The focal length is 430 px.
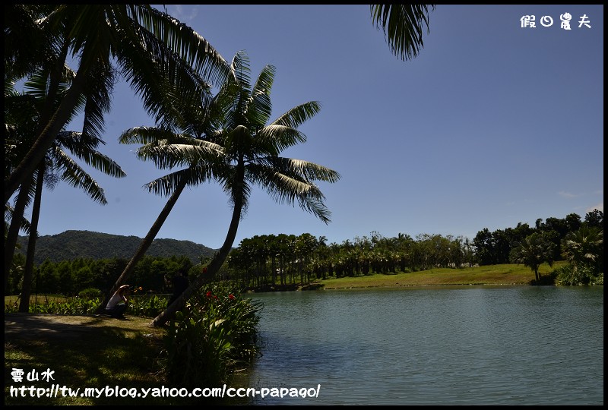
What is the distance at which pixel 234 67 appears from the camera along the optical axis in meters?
16.8

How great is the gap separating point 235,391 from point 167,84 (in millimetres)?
9095

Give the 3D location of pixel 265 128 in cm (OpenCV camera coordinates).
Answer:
(-145, -289, 1606)

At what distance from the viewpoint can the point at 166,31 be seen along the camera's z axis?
10508 millimetres

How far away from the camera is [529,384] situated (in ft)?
33.7

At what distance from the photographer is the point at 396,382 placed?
10.8m

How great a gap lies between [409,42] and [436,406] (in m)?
7.10

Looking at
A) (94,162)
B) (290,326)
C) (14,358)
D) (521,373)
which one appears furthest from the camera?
(290,326)

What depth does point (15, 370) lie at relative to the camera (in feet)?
25.6

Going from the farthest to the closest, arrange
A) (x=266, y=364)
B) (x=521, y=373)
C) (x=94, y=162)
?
(x=94, y=162) → (x=266, y=364) → (x=521, y=373)

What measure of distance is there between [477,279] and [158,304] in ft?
218

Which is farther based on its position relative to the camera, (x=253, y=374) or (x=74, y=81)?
(x=253, y=374)

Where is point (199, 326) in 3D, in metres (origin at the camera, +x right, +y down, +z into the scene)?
(-2.35, 2.75, 9.57)

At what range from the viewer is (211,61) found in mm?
11609

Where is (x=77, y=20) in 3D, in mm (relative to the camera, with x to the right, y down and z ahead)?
(-4124, -3375, 7754)

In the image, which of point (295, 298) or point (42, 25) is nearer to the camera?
point (42, 25)

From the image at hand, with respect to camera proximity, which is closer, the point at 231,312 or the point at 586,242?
the point at 231,312

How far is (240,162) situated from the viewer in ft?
55.0

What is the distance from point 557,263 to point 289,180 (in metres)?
79.4

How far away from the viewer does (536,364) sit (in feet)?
40.7

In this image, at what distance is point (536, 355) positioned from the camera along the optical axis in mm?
13555

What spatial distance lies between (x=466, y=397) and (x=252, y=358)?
23.8 feet

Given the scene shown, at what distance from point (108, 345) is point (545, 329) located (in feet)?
58.0
